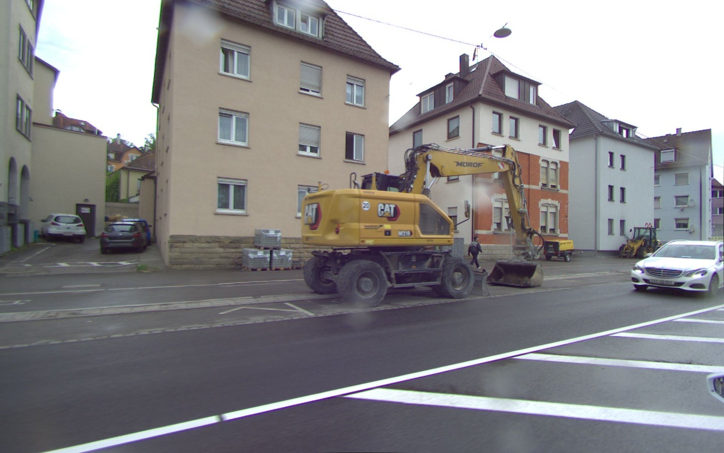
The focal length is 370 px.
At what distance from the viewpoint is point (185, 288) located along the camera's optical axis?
31.6 ft

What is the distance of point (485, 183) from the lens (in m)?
23.8

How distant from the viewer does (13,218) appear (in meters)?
17.7

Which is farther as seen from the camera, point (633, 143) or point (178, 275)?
point (633, 143)

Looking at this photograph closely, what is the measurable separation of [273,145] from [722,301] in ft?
51.0

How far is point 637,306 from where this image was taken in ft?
26.3

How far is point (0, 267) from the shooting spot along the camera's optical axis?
39.9 feet

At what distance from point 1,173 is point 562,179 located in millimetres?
33147

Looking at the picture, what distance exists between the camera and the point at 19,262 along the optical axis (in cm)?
1294

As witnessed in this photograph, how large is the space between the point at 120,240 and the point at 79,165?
40.7 feet

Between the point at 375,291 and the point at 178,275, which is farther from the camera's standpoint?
the point at 178,275

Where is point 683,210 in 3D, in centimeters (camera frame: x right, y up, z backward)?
(3799, 210, -4427)

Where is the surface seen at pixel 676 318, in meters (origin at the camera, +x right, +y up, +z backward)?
(5.86, -1.61, -6.99)

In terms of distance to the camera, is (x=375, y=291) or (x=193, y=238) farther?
(x=193, y=238)

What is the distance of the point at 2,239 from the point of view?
49.2 feet

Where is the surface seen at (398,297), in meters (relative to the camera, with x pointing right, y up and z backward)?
(0.83, -1.60, -9.05)

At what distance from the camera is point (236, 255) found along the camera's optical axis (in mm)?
15521

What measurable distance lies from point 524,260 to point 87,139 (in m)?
28.4

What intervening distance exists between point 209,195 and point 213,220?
3.21 feet

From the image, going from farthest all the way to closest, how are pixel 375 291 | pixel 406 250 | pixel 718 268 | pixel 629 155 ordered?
1. pixel 629 155
2. pixel 718 268
3. pixel 406 250
4. pixel 375 291

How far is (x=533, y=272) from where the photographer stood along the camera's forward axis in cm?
1186

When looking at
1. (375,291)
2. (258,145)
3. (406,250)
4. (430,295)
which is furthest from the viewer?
(258,145)

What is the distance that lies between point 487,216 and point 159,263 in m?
18.7
